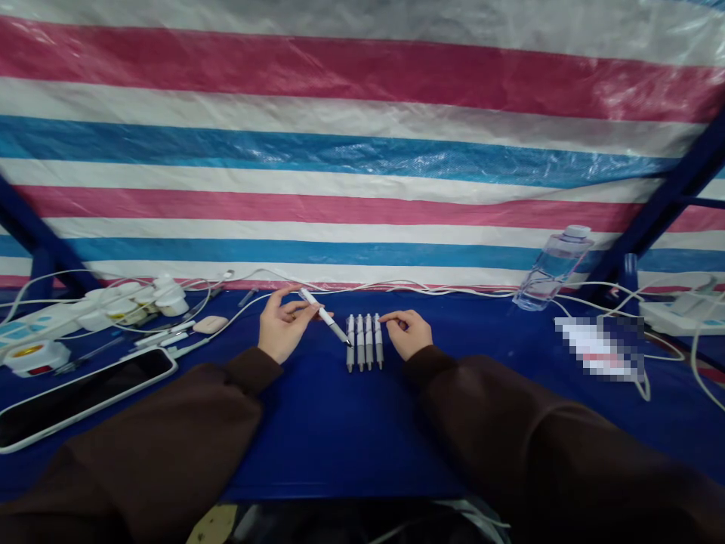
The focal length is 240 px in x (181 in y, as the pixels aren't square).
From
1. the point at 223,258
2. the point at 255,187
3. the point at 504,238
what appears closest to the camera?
the point at 255,187

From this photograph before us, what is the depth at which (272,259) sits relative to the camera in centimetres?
57.9

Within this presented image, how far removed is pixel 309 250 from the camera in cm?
56.3

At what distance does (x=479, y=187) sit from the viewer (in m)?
0.422

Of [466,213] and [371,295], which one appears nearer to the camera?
[466,213]

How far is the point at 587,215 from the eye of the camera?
457 millimetres

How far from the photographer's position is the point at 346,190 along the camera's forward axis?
462mm

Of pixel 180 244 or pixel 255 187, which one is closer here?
pixel 255 187

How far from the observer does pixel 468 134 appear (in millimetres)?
383

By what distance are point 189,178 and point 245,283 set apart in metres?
0.296

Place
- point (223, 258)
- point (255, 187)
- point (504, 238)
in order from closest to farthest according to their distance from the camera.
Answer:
point (255, 187) < point (504, 238) < point (223, 258)

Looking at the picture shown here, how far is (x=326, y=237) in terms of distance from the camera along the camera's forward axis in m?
0.533

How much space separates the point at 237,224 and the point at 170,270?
0.252m

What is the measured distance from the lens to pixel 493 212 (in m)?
0.492

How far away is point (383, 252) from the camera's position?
55.9 cm

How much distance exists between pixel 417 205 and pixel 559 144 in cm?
25.6

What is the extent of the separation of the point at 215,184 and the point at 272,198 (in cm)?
10.4

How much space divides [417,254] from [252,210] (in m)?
0.376

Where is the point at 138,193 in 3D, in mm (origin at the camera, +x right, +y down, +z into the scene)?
(-416, -195, 463)

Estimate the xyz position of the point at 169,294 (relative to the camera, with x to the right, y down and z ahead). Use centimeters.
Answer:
(-35.5, 5.5, 45.7)

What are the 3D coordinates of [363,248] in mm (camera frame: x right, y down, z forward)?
(4, -73, 557)

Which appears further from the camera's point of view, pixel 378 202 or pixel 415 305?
pixel 415 305

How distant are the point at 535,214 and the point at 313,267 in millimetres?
509
